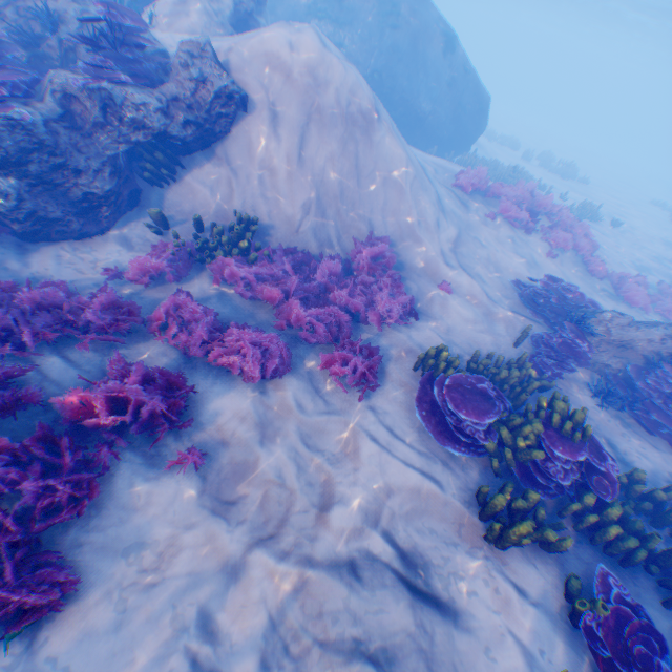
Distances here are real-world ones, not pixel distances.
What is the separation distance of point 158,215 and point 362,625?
25.9ft

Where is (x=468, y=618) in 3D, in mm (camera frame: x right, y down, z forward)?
(1592, 3392, 4027)

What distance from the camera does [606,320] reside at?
8.13 m

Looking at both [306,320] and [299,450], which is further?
[306,320]

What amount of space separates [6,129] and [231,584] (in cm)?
760

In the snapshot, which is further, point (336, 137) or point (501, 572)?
point (336, 137)

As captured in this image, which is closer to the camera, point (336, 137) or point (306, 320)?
point (306, 320)

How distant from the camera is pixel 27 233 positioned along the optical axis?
6359 mm

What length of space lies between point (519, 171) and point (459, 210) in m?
9.92

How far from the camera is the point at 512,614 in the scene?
13.6 feet

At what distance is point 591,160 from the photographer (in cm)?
4197

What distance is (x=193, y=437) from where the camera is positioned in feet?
15.6

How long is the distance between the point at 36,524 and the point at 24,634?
0.91 meters

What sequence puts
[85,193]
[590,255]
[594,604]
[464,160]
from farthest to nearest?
[464,160] > [590,255] > [85,193] > [594,604]

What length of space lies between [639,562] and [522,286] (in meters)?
7.23

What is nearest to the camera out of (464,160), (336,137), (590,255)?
(336,137)

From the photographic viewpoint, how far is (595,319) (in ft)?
27.0

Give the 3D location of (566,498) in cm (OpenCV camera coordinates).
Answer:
(389, 274, 567)

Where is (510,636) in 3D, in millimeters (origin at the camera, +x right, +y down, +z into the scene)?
(2067, 3557, 3973)

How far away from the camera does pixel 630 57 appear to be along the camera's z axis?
2424 inches

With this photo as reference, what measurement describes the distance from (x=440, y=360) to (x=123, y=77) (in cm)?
826

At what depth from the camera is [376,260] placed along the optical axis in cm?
902

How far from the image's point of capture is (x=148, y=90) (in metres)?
6.76
